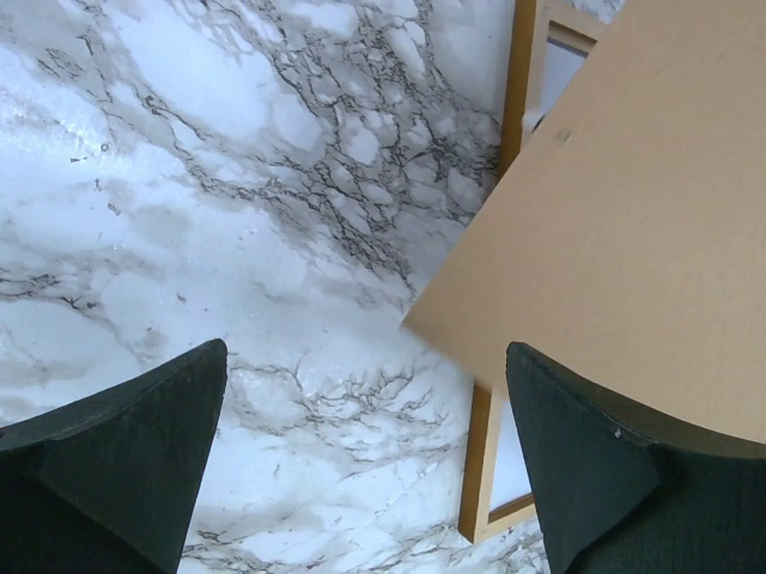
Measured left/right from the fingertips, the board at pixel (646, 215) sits 110 mm right.
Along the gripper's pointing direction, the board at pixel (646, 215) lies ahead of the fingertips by 61 mm.
